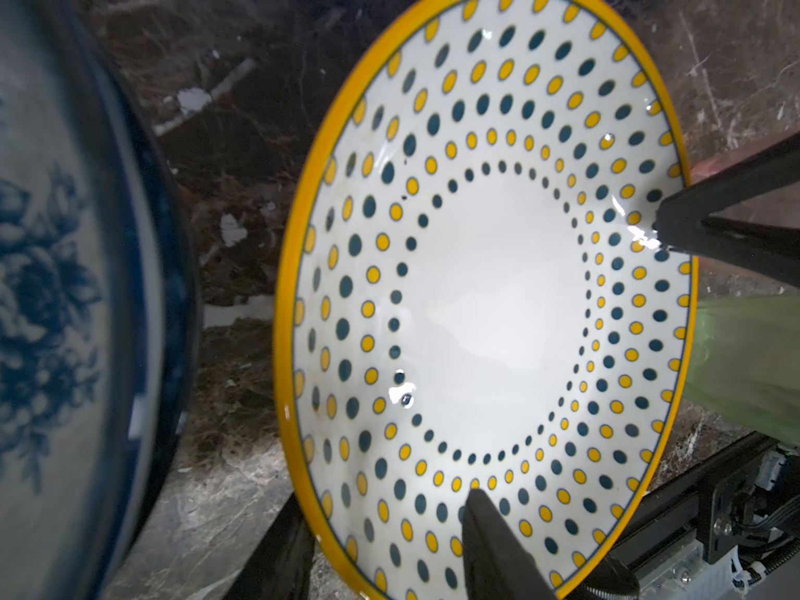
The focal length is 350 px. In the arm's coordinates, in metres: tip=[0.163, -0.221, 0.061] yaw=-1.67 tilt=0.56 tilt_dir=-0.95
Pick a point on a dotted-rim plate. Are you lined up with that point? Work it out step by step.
Dotted-rim plate: at (487, 297)
Spot straight below the gripper: (353, 473)
Gap right in the image ≈ 0.068 m
Gap up in the image ≈ 0.051 m
Image right, in the arm's axes = (cos(yaw), sin(yaw)) = (cos(-1.67), sin(-1.67)) = (-0.099, -0.995)
Image up, in the arm's axes = (-sin(yaw), cos(yaw)) = (0.995, -0.099)
Move = gap right * image right + gap up * image up = 0.068 * (-0.099, -0.995) + 0.051 * (0.995, -0.099) = (0.044, -0.073) m
Goal = tip + move = (0.163, -0.221) + (0.044, -0.073) = (0.207, -0.294) m
Length of the move = sqrt(0.044^2 + (-0.073)^2) = 0.085 m
Lined up (within 0.02 m)? 0.085 >= 0.02, so no
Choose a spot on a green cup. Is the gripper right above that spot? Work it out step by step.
Green cup: at (784, 373)
Spot straight below the gripper: (353, 473)
Gap right in the image ≈ 0.224 m
Gap up in the image ≈ 0.013 m
Image right, in the arm's axes = (cos(yaw), sin(yaw)) = (cos(-1.67), sin(-1.67)) = (-0.099, -0.995)
Image up, in the arm's axes = (-sin(yaw), cos(yaw)) = (0.995, -0.099)
Move = gap right * image right + gap up * image up = 0.224 * (-0.099, -0.995) + 0.013 * (0.995, -0.099) = (-0.009, -0.224) m
Goal = tip + move = (0.163, -0.221) + (-0.009, -0.224) = (0.154, -0.445) m
Length of the move = sqrt((-0.009)^2 + (-0.224)^2) = 0.224 m
Lined up (within 0.02 m)? 0.224 >= 0.02, so no
